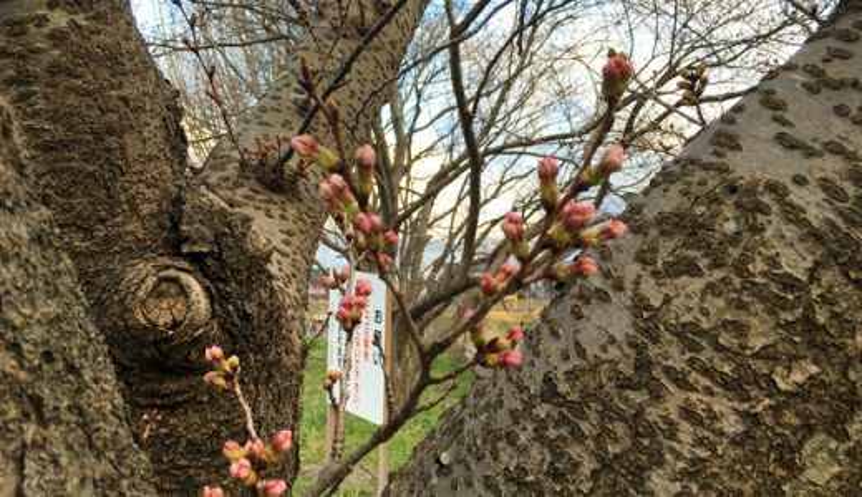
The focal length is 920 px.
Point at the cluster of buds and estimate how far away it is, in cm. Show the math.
Pixel: (562, 224)
Edges: (493, 294), (624, 151)
Apparent span = √((624 − 493)² + (294 − 151)²) = 194 px
Actual span ≈ 9.3 cm
Distance = focal length × actual span / apparent span = 920 × 9.3 / 194 = 44.1 cm
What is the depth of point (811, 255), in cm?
56.3
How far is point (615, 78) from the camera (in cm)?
42.5
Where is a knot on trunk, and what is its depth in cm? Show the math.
Pixel: (166, 305)
Edges: (158, 259), (178, 357)
Apparent span = √((178 − 158)² + (357 − 259)²) = 100 px
Actual span ≈ 7.3 cm
Distance = focal length × actual span / apparent span = 920 × 7.3 / 100 = 67.2 cm
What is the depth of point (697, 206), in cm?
60.0
